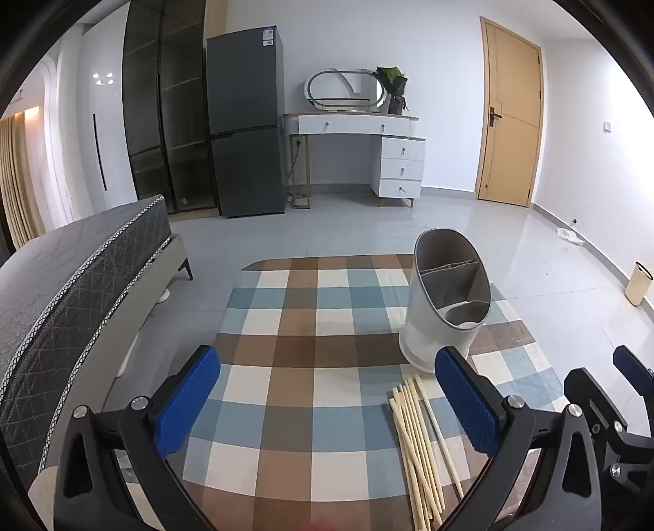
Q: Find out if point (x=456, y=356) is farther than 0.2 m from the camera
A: No
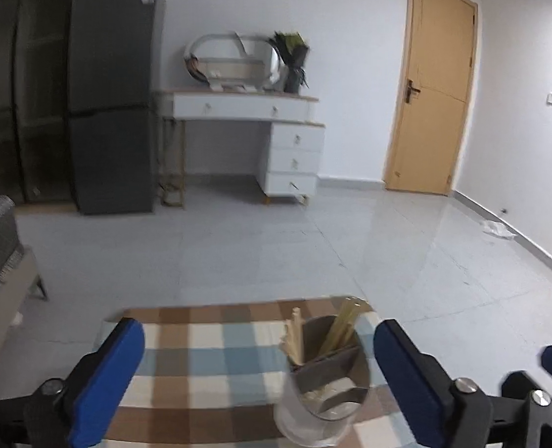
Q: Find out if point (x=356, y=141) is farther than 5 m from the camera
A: No
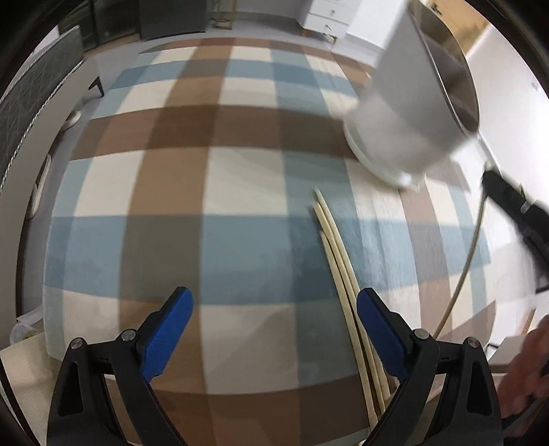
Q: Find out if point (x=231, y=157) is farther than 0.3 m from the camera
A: No
